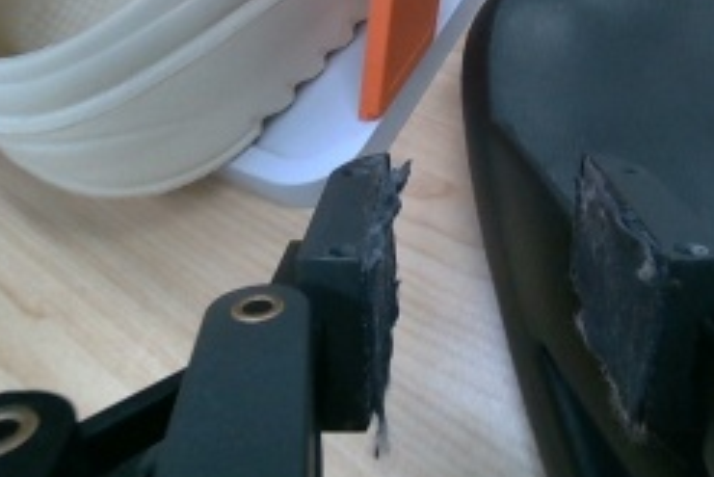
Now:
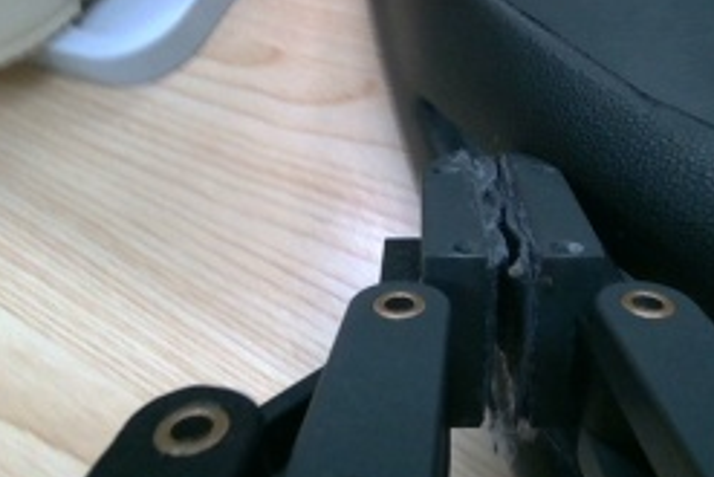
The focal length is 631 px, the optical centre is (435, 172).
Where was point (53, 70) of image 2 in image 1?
[227, 183]
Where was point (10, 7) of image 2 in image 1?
[206, 133]
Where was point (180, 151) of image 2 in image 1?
hidden
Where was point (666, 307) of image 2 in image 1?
on the gripper
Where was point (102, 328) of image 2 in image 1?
hidden
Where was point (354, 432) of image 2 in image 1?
on the gripper
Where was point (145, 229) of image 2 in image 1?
hidden
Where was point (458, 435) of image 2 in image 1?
out of view
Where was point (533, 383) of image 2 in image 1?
on the gripper
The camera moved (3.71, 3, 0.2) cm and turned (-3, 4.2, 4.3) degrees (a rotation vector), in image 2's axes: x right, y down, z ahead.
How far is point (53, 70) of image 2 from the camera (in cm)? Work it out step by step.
Match in image 1: (227, 183)
Lens distortion: small
With the camera's turn undone = (227, 183) rotated by (3, -4.2, -4.3) degrees = (175, 168)
Disparity in x = 175 - 53 = 122 px
Pixels from centre = 175 - 435 = -260 px
Depth = (focal length · move right - pixels from centre · move ahead) / disparity = (631 · 3.71 - (-260) · 0.2) / 122 = (2341.01 - (-52)) / 122 = 2393.01 / 122 = 19.6 cm
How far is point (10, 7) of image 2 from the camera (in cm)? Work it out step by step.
Match in image 1: (206, 133)
Lens distortion: small
With the camera's turn undone = (206, 133) rotated by (3, -4.2, -4.3) degrees = (147, 118)
Disparity in x = 147 - 10 = 137 px
Pixels from centre = 147 - 435 = -288 px
Depth = (focal length · move right - pixels from centre · move ahead) / disparity = (631 · 3.71 - (-288) · 0.2) / 137 = (2341.01 - (-57.6)) / 137 = 2398.61 / 137 = 17.5 cm
